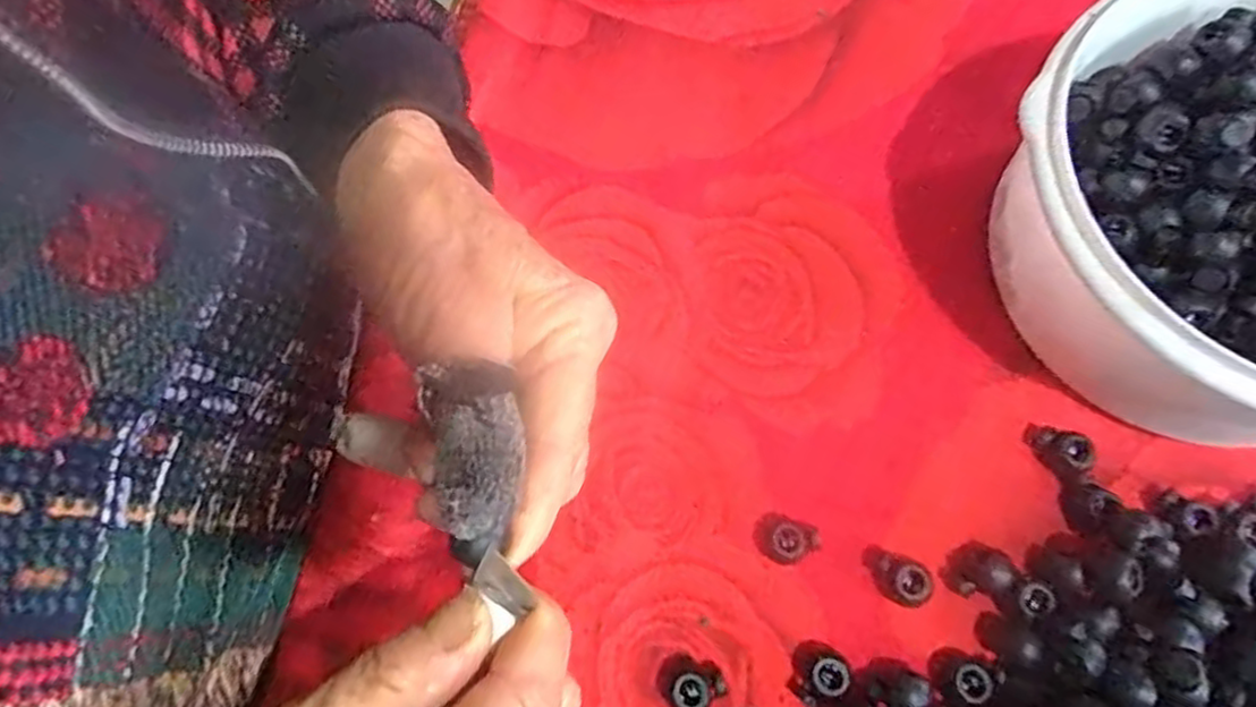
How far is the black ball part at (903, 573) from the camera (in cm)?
25.9
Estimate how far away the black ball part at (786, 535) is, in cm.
26.5
